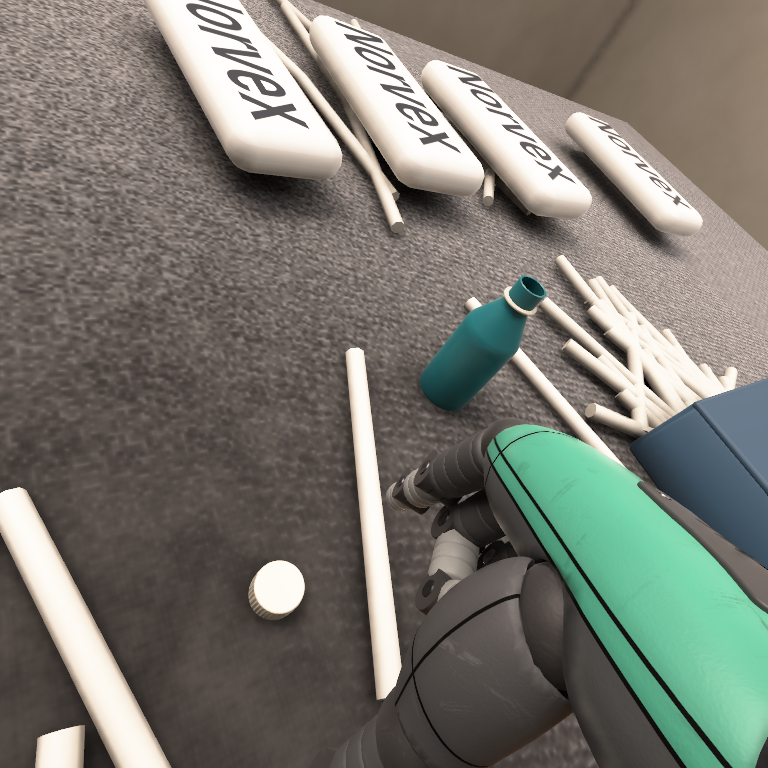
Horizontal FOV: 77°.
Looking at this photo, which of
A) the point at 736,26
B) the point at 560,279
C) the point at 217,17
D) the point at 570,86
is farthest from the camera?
the point at 570,86

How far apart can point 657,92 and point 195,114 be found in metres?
2.113

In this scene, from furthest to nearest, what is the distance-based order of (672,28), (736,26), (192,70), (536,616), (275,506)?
(672,28) > (736,26) > (192,70) > (275,506) > (536,616)

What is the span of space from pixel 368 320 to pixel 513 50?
201.9 centimetres

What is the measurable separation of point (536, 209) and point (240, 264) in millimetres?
450

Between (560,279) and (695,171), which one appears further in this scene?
(695,171)

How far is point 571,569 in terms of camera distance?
0.281 ft

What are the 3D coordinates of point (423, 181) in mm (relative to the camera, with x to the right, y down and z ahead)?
(46, -236, 562)

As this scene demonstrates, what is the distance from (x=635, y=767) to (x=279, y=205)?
506 millimetres

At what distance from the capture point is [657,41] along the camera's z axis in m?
1.918

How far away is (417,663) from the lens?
0.099 m

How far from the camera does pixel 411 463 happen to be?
0.366 m

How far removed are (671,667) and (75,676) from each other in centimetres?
23.6

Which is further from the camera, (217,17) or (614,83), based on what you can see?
(614,83)

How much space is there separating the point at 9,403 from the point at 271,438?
14.7cm

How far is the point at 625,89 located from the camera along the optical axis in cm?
203.6

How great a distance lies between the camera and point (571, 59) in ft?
6.818

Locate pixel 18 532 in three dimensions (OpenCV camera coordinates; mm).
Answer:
(-169, 69, 223)

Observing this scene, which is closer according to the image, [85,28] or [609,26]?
[85,28]

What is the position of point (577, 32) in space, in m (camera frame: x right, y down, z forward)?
(0.793, -1.441, 1.980)

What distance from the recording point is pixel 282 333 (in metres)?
0.388

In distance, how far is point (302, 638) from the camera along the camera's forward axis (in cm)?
26.2

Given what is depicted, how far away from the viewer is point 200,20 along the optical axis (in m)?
0.506
